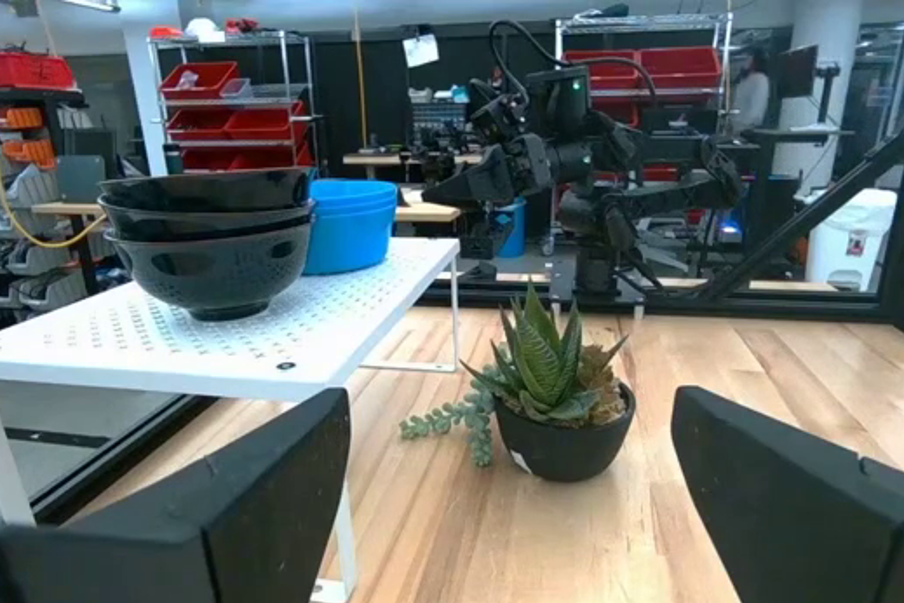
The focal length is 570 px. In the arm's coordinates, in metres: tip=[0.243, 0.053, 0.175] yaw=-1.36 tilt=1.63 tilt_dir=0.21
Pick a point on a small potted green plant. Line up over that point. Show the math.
Small potted green plant: pixel (559, 401)
Going straight down, the gripper lands: below the image
Offset right in the image ≈ 0.050 m
Offset up in the image ≈ 0.247 m
Image right, in the arm's axes = (cos(yaw), sin(yaw)) = (cos(-1.36), sin(-1.36)) = (0.209, -0.978)
Image up, in the arm's axes = (-sin(yaw), cos(yaw)) = (0.978, 0.209)
Move = offset right × image right + offset up × image up = 0.050 × (0.209, -0.978) + 0.247 × (0.978, 0.209) = (0.252, 0.003) m
Goal = tip + move = (0.243, 0.053) + (0.252, 0.003) = (0.495, 0.056) m
Distance to move = √(0.252² + 0.003²) = 0.252 m
Already lined up (within 0.02 m)? 0.252 ≥ 0.02, so no
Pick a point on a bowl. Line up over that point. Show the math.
Bowl: pixel (215, 277)
Going straight down, the gripper lands: below the image
Offset right in the image ≈ -0.148 m
Offset up in the image ≈ 0.198 m
Image right, in the arm's axes = (cos(yaw), sin(yaw)) = (cos(-1.36), sin(-1.36)) = (0.209, -0.978)
Image up, in the arm's axes = (-sin(yaw), cos(yaw)) = (0.978, 0.209)
Move = offset right × image right + offset up × image up = -0.148 × (0.209, -0.978) + 0.198 × (0.978, 0.209) = (0.163, 0.186) m
Goal = tip + move = (0.243, 0.053) + (0.163, 0.186) = (0.406, 0.239) m
Distance to move = √(0.163² + 0.186²) = 0.247 m
Already lined up (within 0.02 m)? 0.247 ≥ 0.02, so no
